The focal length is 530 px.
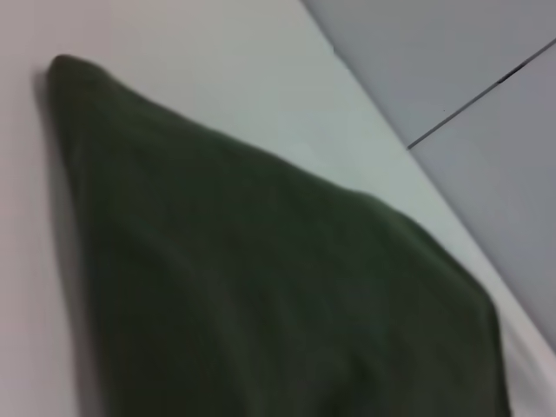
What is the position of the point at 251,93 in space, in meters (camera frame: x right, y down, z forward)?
(-0.018, -0.105, 0.469)

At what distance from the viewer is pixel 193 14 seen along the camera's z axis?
477 millimetres

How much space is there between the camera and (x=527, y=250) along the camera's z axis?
763 mm

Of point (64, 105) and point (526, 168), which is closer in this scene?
point (64, 105)

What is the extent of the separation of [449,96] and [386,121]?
9.6 cm

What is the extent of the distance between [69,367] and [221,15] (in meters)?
0.425

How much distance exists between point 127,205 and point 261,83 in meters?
0.289

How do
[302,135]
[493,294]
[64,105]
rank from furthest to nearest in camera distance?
[493,294]
[302,135]
[64,105]

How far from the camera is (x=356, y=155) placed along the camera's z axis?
59.5cm

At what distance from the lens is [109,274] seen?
0.709ft

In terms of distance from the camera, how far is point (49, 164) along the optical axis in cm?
23.8

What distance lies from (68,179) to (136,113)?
0.238 ft

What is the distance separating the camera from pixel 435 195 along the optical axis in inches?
30.16

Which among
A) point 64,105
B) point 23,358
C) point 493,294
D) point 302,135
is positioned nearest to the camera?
point 23,358

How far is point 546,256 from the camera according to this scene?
2.469ft

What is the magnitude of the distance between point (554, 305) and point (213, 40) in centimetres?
60.9

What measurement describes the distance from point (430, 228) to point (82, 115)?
0.480m

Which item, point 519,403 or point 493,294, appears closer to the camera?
point 519,403

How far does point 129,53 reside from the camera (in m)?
0.350

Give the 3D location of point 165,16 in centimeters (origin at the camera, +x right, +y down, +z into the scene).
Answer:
(-8.5, -15.8, 42.8)

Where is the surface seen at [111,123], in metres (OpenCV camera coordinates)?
(-0.082, -0.045, 0.271)

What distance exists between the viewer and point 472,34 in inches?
29.84

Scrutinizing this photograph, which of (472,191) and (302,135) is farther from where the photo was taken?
(472,191)
